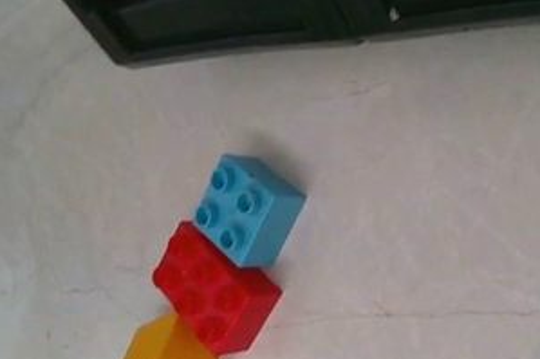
Prompt: is a 0.9 inches opening between the fingers too small for the blue lego at pixel 248,210?
Response: Yes

Prompt: Down or up in the picture: which way must the blue lego at pixel 248,210 go to end up at the red lego at pixel 224,302?
Response: Down

